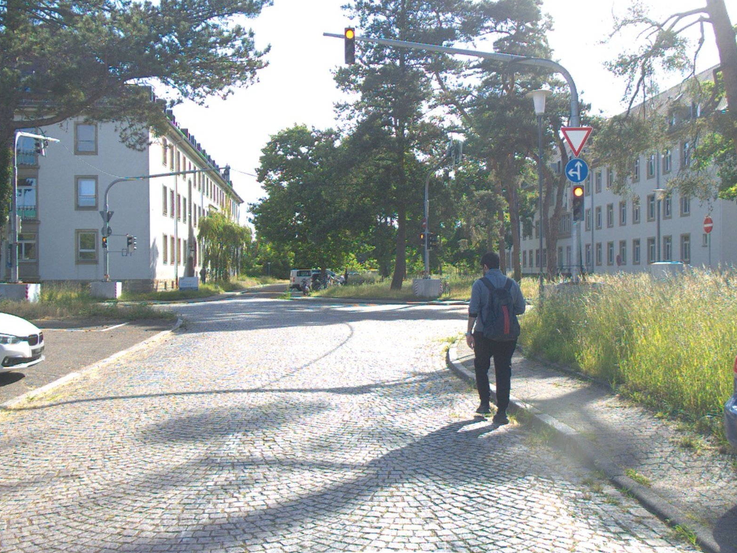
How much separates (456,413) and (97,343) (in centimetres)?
1115

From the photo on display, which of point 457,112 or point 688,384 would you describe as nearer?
point 688,384

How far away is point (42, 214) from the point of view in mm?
50350

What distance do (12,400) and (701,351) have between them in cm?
840

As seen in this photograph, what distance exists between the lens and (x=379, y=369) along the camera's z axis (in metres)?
12.3

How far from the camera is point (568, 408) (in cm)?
807

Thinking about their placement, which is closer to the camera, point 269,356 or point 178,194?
point 269,356

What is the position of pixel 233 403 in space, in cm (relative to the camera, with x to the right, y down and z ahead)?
(-161, 144, 900)

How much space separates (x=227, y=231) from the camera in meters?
70.3

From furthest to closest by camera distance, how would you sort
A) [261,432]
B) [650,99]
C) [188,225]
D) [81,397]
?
[188,225] > [650,99] > [81,397] > [261,432]

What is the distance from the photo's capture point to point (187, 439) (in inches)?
279

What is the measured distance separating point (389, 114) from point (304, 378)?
116ft

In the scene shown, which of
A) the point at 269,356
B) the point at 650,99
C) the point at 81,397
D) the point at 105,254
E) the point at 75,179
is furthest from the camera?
the point at 75,179

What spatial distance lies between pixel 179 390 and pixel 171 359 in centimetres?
393

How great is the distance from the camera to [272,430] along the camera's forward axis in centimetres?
744

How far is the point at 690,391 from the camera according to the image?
766cm

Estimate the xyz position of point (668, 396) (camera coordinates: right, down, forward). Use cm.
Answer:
(317, 121, 805)

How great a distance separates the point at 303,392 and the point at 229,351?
18.4ft

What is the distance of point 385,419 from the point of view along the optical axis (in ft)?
26.5

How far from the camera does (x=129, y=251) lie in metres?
42.1

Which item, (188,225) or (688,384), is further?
(188,225)

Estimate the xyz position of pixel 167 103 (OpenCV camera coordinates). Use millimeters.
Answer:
(-5421, -4435, 20264)

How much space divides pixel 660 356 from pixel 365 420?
3.56 metres
